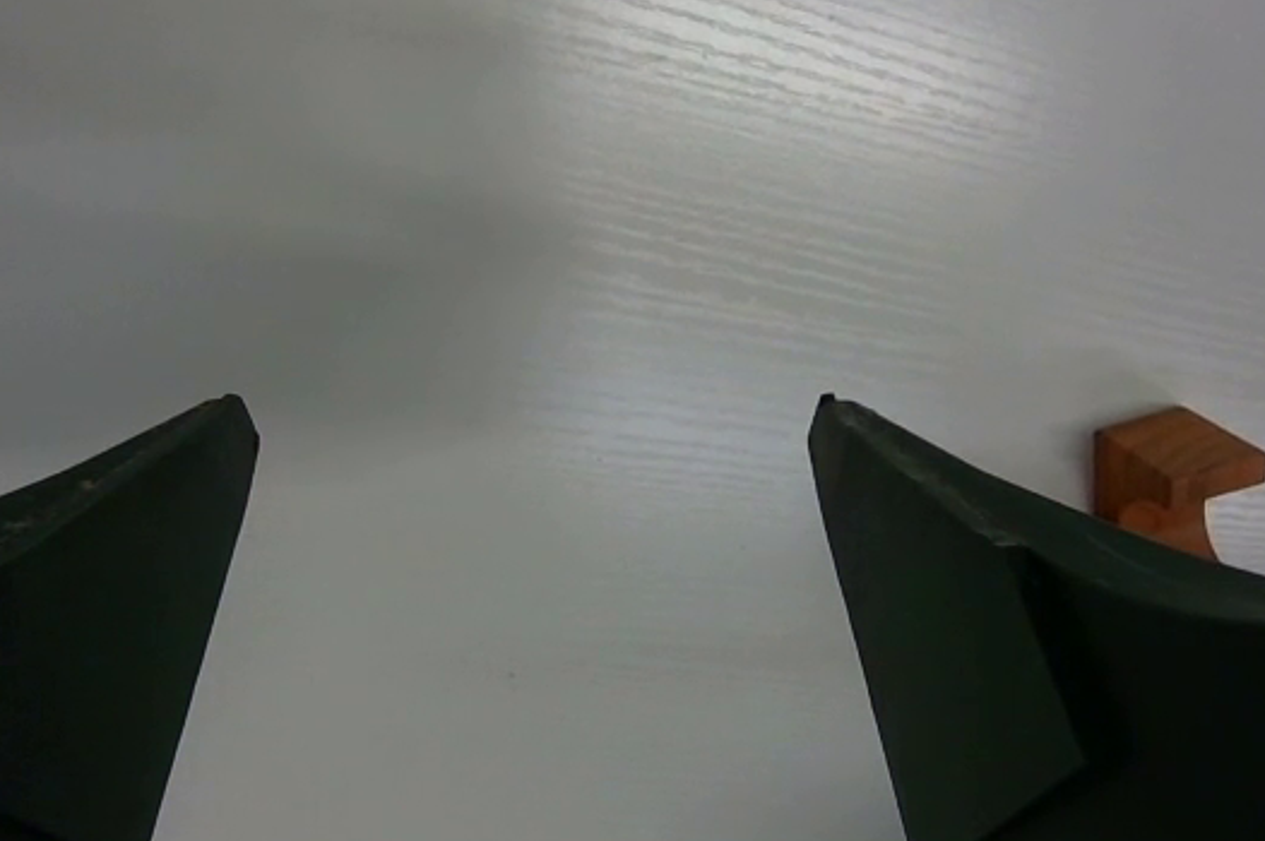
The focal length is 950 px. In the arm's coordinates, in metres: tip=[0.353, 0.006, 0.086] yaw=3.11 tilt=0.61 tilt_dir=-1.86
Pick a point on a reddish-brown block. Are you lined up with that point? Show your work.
Reddish-brown block: pixel (1172, 457)
Spot straight below the gripper: (481, 287)
Error right in the image ≈ 0.184 m
Error up in the image ≈ -0.054 m
Image right, in the arm's axes = (cos(yaw), sin(yaw)) = (cos(3.11), sin(3.11)) = (-1.000, 0.032)
Image up, in the arm's axes = (-sin(yaw), cos(yaw)) = (-0.032, -1.000)
Move = error right * image right + error up * image up = 0.184 * (-1.000, 0.032) + (-0.054) * (-0.032, -1.000) = (-0.182, 0.060) m
Goal = tip + move = (0.353, 0.006) + (-0.182, 0.060) = (0.171, 0.066) m
Distance to move = sqrt((-0.182)^2 + 0.060^2) = 0.192 m
Lined up (within 0.02 m)? 0.192 >= 0.02, so no
